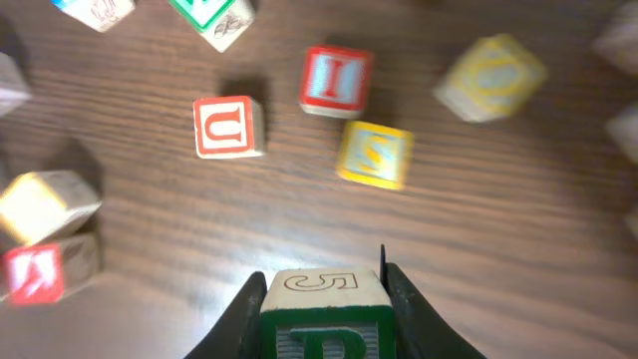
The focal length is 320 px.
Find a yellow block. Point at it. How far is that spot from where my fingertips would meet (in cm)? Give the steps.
Where the fingertips would meet: at (315, 296), depth ≈ 9.5 cm
Yellow block: at (377, 145), depth ≈ 16.5 cm
Forward = object depth − fingertip depth = 16.5 − 9.5 = 7.0 cm
Right of the fingertips ≈ 3.2 cm
Down from the fingertips ≈ -5.2 cm
Distance = √(forward² + right² + down²) = √(7.0² + 3.2² + (-5.2)²) = 9.3 cm
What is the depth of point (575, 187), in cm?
18.9
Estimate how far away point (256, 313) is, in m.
0.07
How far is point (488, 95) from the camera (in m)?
0.16
